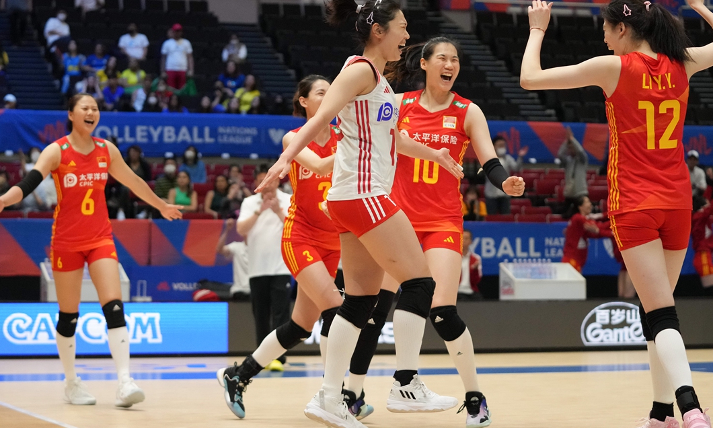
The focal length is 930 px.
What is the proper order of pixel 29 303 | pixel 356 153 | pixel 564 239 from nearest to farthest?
pixel 356 153
pixel 29 303
pixel 564 239

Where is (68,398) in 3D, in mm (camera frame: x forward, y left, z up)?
(6433, 1976, -1269)

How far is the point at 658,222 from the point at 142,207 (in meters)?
9.86

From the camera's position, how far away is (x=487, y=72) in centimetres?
2137

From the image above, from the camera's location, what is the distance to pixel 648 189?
176 inches

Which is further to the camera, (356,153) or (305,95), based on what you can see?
(305,95)

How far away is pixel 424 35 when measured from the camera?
20416mm

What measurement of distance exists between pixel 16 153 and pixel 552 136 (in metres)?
9.09

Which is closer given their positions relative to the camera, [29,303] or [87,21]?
[29,303]

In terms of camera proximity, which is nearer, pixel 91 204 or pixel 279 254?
pixel 91 204

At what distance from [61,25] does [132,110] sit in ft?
11.0

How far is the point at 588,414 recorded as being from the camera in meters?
5.74

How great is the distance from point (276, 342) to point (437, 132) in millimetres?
1635

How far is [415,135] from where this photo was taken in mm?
5511

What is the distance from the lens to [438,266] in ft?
17.1

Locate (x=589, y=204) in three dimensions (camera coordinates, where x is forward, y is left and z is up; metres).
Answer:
(12.79, -3.20, 0.13)

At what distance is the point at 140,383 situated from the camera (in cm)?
773

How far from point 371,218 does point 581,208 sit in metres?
9.07

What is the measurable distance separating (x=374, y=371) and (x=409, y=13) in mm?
14059

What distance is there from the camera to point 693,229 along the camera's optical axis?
1285cm

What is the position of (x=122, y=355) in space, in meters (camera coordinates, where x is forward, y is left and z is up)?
(6.34, 1.58, -0.96)

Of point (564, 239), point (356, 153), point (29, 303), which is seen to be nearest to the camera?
point (356, 153)

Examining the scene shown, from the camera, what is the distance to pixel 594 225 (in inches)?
494
